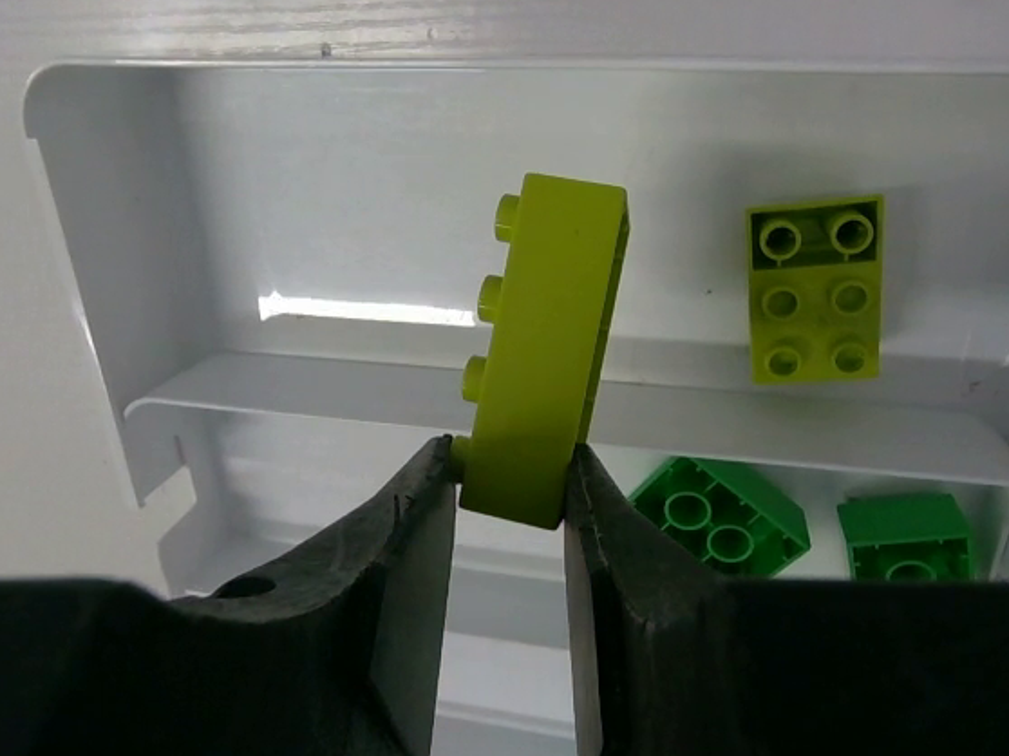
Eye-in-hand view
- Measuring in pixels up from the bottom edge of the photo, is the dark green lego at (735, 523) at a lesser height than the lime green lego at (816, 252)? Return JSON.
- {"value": "yes"}
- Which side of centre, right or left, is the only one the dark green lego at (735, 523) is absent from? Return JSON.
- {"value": "left"}
